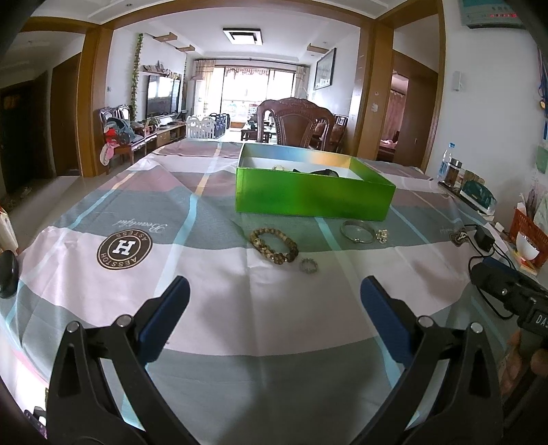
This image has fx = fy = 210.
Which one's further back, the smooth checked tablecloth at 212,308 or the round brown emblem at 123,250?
the round brown emblem
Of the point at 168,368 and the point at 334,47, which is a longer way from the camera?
the point at 334,47
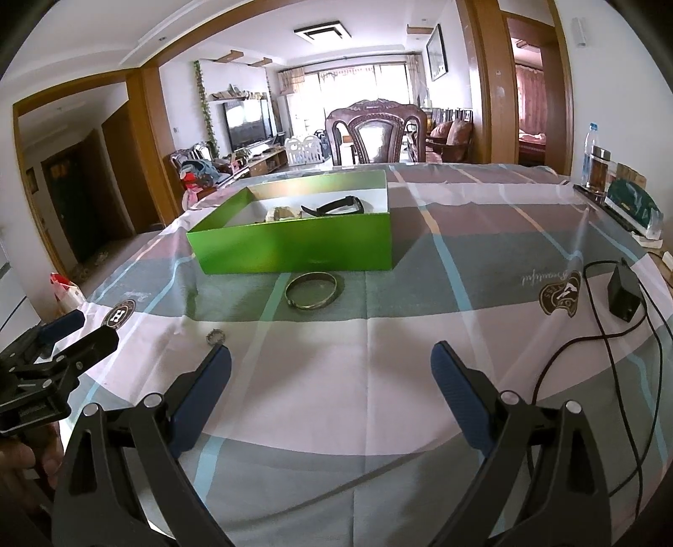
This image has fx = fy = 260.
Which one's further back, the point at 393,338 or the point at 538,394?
the point at 393,338
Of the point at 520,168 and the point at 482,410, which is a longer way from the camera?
the point at 520,168
